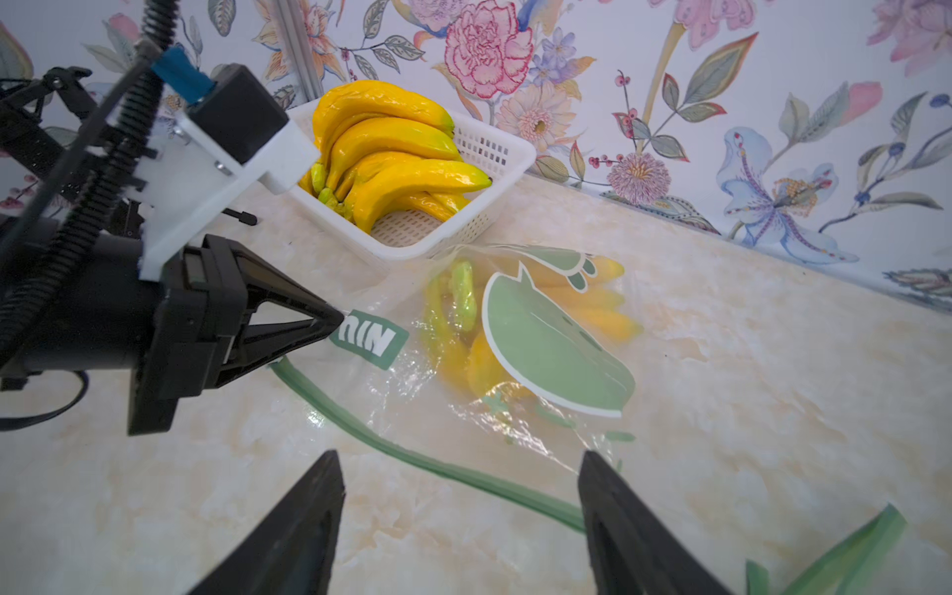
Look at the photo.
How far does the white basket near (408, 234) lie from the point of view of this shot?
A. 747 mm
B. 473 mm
B
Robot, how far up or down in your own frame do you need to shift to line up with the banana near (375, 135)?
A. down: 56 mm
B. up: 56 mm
B
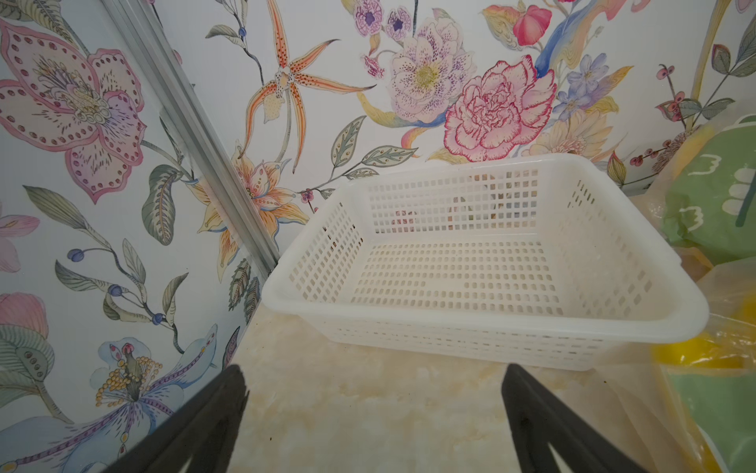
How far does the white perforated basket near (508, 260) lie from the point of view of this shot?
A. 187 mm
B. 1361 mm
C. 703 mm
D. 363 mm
D
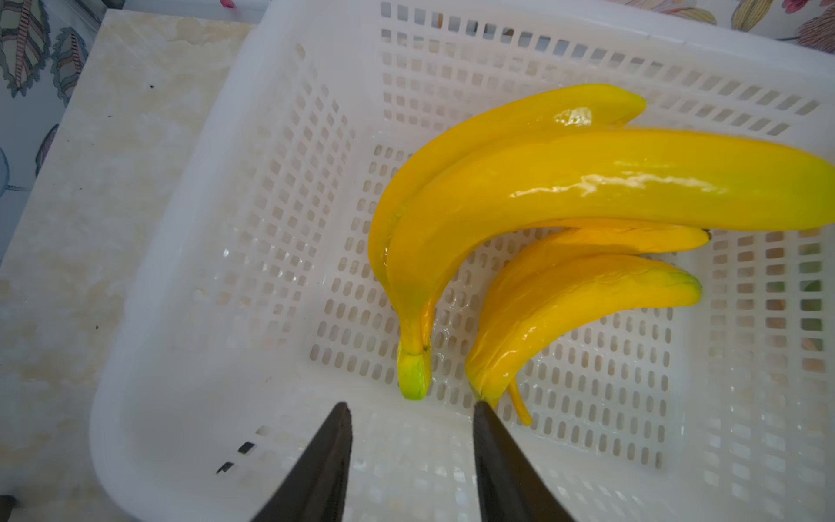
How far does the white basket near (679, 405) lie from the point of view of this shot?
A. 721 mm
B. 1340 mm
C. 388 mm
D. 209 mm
D
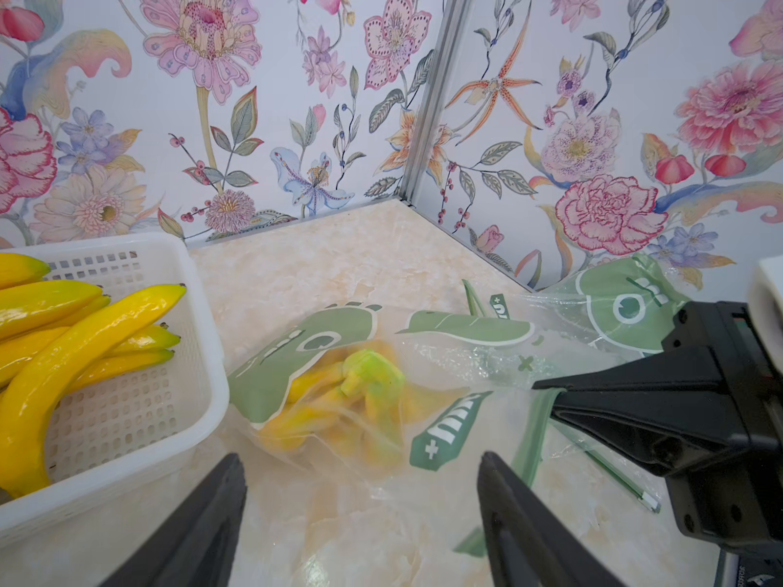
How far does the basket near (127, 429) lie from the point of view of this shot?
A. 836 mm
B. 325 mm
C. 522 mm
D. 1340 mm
B
